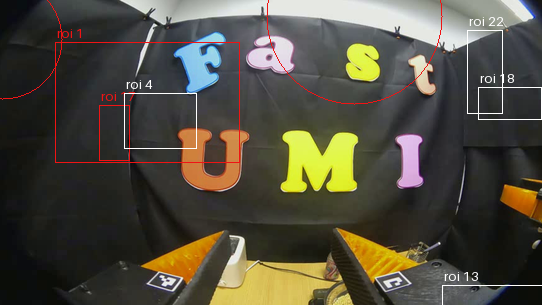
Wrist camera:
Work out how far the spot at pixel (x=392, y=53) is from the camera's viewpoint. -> 0.897 m
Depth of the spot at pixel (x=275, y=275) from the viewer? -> 0.681 m
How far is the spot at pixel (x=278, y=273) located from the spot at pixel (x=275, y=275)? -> 0.025 m
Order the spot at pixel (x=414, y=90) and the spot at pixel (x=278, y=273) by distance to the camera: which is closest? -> the spot at pixel (x=278, y=273)
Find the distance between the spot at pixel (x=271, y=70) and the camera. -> 0.894 m
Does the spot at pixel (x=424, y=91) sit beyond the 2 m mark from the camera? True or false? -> false
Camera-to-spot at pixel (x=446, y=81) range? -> 0.787 m
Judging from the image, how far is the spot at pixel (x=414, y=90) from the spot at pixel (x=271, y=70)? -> 0.797 m
